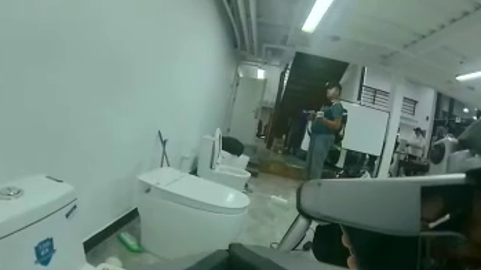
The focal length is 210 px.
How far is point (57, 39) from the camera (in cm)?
67.1
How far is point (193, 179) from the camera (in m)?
1.43
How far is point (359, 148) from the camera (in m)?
3.70
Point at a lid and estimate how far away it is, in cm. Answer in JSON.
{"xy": [206, 194], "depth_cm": 120.5}
